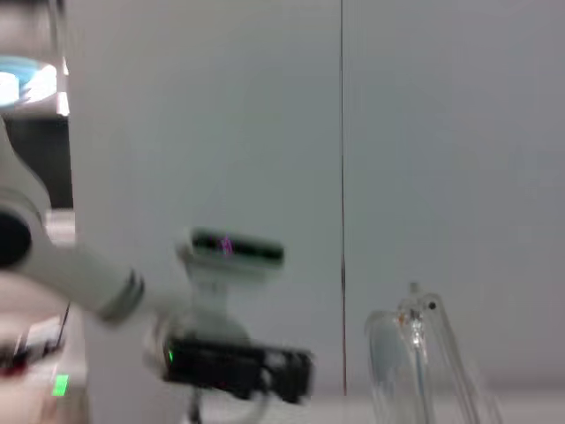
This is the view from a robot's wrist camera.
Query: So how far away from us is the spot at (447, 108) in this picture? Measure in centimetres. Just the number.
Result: 76.1
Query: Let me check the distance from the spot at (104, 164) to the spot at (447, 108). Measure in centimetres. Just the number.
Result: 49.4
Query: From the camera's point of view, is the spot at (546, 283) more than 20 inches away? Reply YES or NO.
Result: YES
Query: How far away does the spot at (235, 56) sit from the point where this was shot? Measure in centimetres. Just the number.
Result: 75.3
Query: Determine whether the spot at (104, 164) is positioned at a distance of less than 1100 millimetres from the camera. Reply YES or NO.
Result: YES
